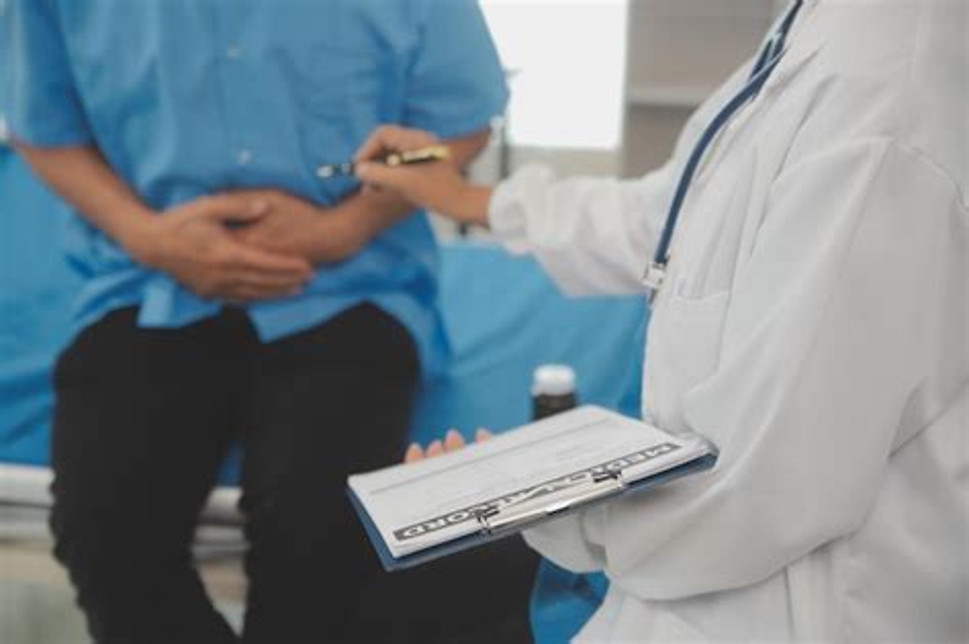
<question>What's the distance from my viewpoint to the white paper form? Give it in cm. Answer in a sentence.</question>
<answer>The camera sees the white paper form at a depth of 66.6 centimeters.</answer>
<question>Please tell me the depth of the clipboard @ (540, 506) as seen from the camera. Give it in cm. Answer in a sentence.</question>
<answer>Looking through the camera, the clipboard @ (540, 506) is about 60.9 centimeters away.</answer>
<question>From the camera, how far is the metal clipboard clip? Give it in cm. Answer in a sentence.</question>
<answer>From the viewpoint of this photo, the metal clipboard clip is 61.0 centimeters away.</answer>
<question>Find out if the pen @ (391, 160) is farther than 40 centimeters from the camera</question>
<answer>Yes.</answer>
